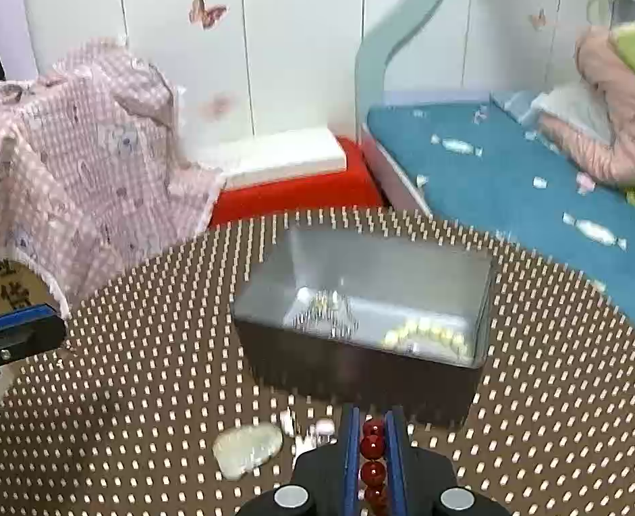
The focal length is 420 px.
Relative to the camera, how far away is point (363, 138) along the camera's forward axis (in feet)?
4.85

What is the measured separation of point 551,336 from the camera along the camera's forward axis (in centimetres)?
27.8

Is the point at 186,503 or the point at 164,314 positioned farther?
the point at 164,314

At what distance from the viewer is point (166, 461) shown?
232 millimetres

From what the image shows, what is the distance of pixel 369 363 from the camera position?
0.22 metres

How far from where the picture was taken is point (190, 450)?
237 mm

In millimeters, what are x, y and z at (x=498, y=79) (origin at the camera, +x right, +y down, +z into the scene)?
(697, -746, 1464)

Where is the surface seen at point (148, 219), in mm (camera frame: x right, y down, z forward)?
(-472, -116, 1098)

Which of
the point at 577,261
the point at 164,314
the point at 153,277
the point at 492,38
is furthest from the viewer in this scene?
the point at 492,38

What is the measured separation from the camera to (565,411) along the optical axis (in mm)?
228

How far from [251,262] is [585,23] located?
181.6 cm

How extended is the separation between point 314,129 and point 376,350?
4.535 feet

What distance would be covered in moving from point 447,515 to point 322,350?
16.4cm

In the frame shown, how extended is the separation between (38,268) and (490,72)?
1625mm

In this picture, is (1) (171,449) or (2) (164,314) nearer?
(1) (171,449)

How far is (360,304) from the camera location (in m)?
0.32

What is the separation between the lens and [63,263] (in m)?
0.72

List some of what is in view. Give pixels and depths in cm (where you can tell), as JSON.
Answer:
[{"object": "jade pendant", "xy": [250, 446], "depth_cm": 22.8}, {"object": "dark metal box", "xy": [364, 373], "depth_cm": 22.2}, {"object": "pale bead bracelet", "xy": [430, 333]}, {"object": "red bead bracelet", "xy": [371, 469]}]
